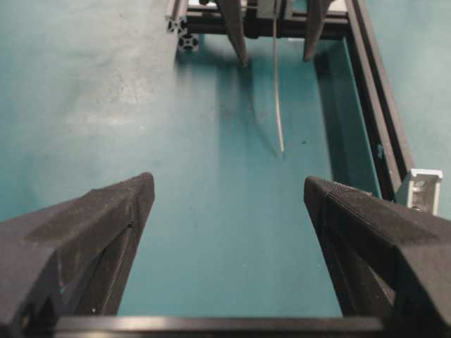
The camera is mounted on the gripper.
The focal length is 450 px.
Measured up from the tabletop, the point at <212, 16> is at 3.6 cm.
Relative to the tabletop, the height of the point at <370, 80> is 3.3 cm.
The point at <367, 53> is 3.0 cm above the tabletop.
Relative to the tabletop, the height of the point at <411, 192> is 5.3 cm.
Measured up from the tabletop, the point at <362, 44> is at 3.2 cm.
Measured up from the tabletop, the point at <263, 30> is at 2.6 cm.
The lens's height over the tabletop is 26.7 cm.
